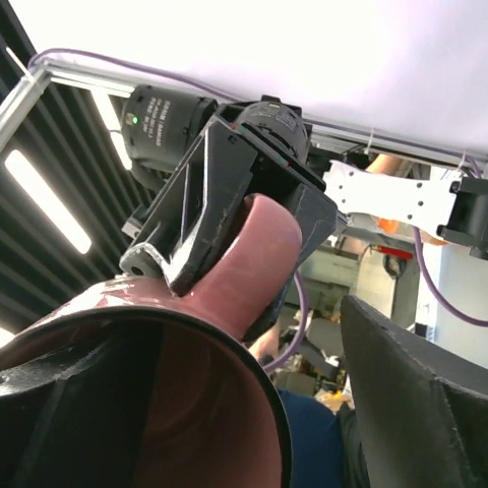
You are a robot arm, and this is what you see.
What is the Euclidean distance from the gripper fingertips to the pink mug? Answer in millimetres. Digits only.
30

